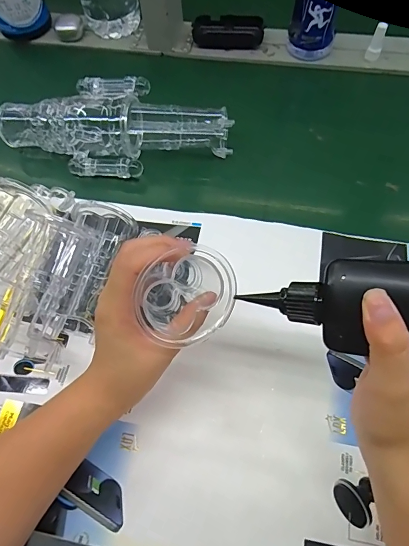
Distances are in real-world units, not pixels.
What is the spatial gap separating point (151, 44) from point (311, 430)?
0.589 meters

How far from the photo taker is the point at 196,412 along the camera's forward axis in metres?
0.346

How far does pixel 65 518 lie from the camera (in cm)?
31.9

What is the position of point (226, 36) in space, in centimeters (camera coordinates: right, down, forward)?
(3.4, -37.2, 59.1)

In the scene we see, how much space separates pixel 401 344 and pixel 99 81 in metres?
0.473

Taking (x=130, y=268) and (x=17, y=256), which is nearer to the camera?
(x=130, y=268)

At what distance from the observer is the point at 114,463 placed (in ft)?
1.105

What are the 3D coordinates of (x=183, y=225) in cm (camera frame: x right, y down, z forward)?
(-2.5, -5.6, 44.0)

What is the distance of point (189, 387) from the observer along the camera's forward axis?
0.354 meters

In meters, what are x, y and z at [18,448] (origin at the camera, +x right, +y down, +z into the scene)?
(-0.143, 0.135, 0.288)

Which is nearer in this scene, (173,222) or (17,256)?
(17,256)

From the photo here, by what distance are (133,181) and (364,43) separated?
0.404 metres

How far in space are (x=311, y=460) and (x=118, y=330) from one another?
0.211 metres

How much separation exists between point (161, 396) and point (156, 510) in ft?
0.302

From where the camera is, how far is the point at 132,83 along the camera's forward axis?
1.593 ft

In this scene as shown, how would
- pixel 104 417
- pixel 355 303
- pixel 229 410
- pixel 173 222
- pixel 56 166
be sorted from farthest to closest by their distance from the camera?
pixel 56 166 → pixel 173 222 → pixel 229 410 → pixel 104 417 → pixel 355 303

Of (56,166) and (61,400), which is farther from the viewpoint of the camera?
(56,166)

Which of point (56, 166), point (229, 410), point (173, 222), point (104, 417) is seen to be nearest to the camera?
point (104, 417)

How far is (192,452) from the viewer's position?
0.334 meters

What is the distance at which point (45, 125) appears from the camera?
1.530 feet

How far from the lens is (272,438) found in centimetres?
33.8

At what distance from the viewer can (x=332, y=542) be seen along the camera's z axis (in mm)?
305

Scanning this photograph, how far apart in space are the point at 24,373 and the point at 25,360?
1.3 cm
